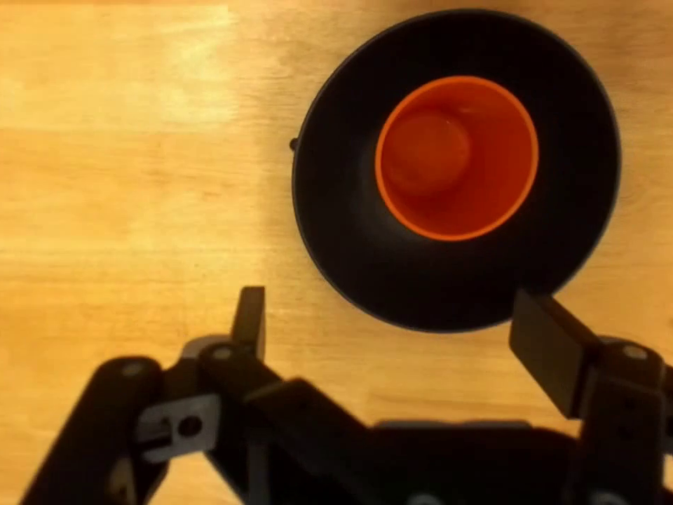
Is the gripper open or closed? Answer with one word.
Open
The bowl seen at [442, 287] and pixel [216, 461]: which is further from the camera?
the bowl seen at [442, 287]
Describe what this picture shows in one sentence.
An orange cup sits inside a round black bowl on a light wooden surface, with a black gripper in the foreground.
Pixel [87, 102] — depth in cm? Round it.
~34 cm
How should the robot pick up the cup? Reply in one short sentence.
Grip it gently by opposite sides of its rim and lift it straight up.
